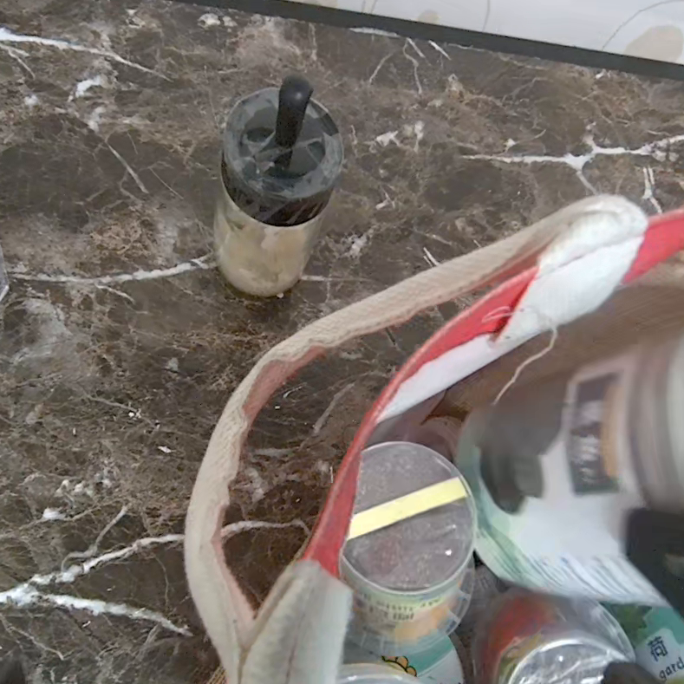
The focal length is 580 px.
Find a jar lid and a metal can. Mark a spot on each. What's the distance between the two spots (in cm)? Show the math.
Jar lid: pixel (276, 175), depth ≈ 28.7 cm
Metal can: pixel (547, 644), depth ≈ 23.5 cm
Offset across the image ≈ 22.3 cm
Depth offset = 28.7 - 23.5 = 5.2 cm
Total distance = √(offset across the image² + depth offset²) = √(22.3² + 5.2²) = 22.9 cm
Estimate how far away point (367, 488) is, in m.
0.225
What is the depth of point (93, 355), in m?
0.354
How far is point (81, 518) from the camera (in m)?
0.328
